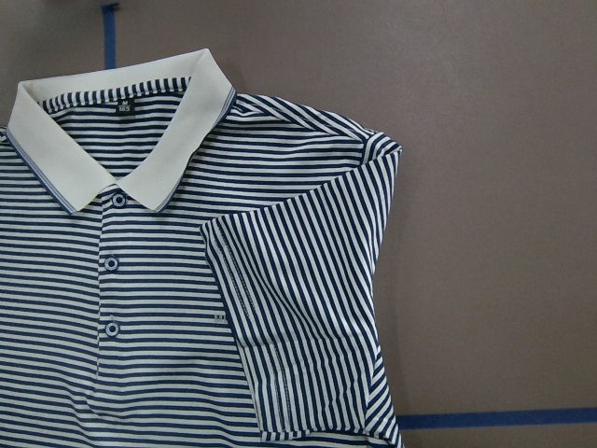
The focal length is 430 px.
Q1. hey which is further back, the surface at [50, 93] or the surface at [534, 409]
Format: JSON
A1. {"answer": "surface at [50, 93]"}

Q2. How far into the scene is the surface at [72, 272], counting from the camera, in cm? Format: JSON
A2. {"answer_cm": 33.8}

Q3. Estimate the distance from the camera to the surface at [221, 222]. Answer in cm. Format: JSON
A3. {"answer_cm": 32.2}

